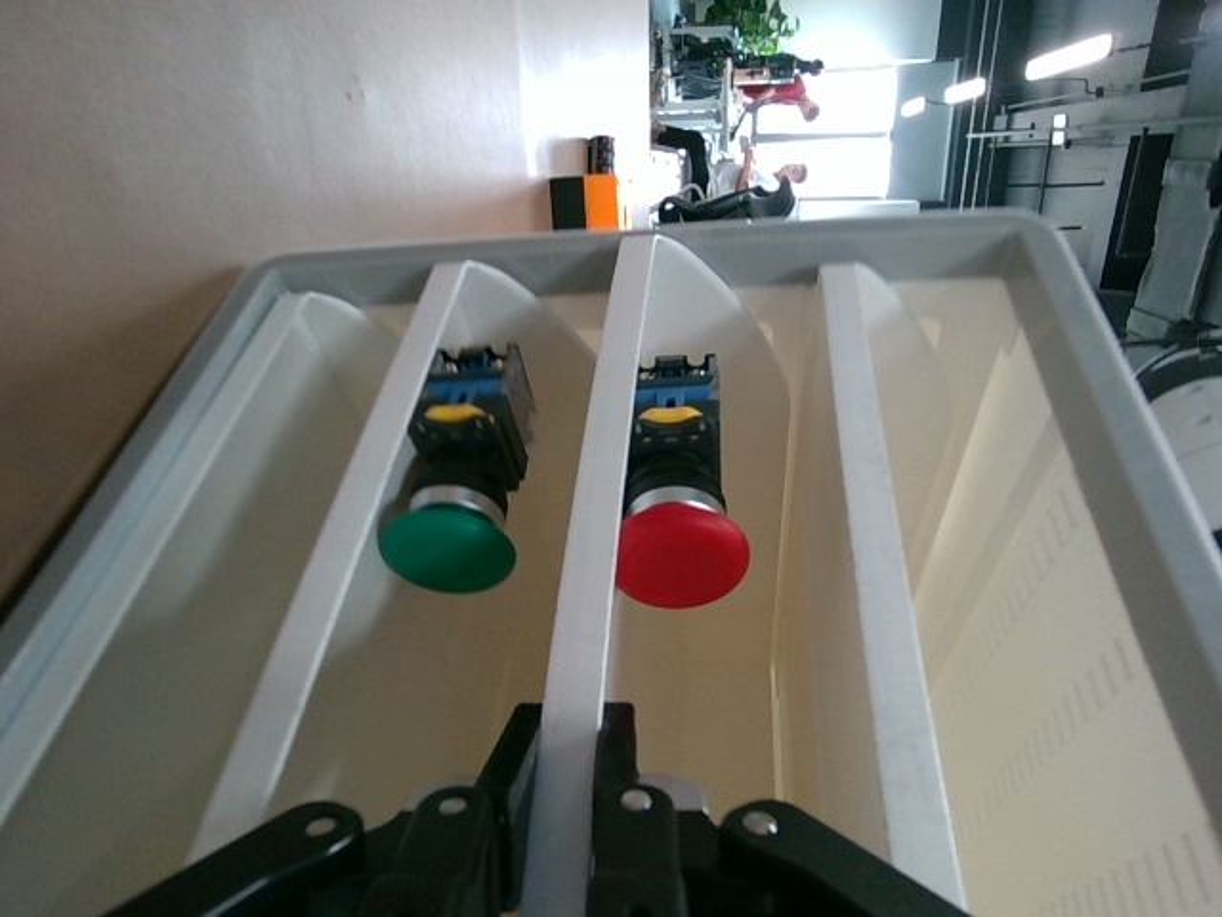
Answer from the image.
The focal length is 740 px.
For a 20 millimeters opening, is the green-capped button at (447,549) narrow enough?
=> no
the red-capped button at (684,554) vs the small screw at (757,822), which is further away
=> the red-capped button
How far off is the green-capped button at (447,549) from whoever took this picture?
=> 205 millimeters
